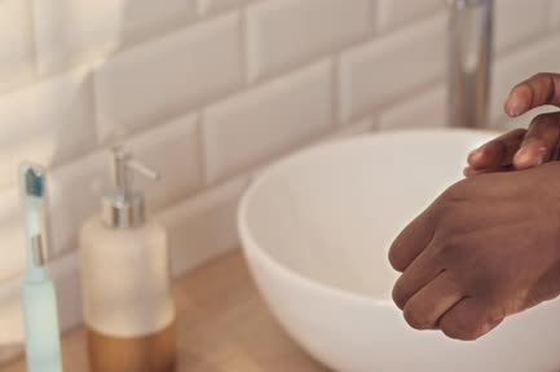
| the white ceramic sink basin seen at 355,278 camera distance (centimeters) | 166.6 |
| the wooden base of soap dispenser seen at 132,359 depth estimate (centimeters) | 151.0 |
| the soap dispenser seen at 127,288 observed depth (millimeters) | 1485 |
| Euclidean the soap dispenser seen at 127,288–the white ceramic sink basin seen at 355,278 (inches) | 9.9 |
